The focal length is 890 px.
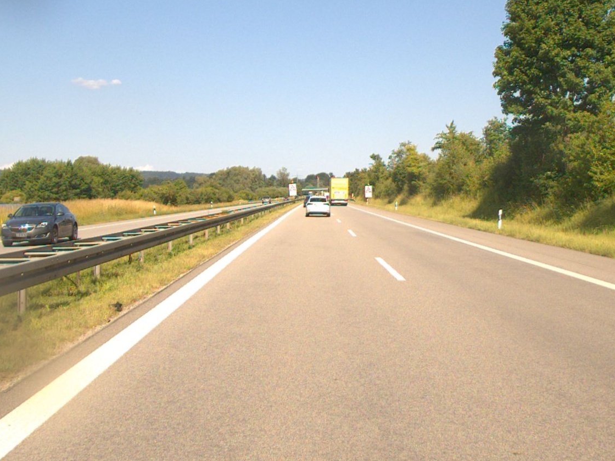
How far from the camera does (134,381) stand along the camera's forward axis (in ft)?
23.6

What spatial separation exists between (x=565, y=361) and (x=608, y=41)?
40358 millimetres

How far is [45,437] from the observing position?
5.63 metres

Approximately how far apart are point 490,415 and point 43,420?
3.04m

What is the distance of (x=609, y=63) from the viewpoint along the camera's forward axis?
44.1m

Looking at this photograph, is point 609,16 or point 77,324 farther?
point 609,16

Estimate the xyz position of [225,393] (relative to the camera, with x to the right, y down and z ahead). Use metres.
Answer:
(-0.63, 1.20, 6.95)

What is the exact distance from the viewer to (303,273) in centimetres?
1735

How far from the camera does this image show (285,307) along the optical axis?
1206 centimetres

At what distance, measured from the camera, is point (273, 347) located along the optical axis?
893cm

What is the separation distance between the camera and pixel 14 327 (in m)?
9.86

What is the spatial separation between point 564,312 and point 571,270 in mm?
6730

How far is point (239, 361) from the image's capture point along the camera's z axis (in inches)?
319

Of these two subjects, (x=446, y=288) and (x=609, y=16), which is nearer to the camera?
(x=446, y=288)

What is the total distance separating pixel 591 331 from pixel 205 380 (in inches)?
193

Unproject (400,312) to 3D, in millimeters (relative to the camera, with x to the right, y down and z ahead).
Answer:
(1236, 1036, 11771)

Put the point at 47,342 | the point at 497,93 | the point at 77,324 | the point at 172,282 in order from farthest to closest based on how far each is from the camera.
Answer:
the point at 497,93 > the point at 172,282 > the point at 77,324 > the point at 47,342

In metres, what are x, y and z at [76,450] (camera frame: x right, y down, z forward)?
(-1.39, 1.26, 5.43)

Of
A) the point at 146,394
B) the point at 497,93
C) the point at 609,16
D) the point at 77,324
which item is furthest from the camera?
the point at 497,93

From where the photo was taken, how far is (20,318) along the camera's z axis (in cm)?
1099

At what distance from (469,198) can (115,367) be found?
63.0 m

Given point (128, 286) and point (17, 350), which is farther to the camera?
point (128, 286)

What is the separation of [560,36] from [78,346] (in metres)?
39.4
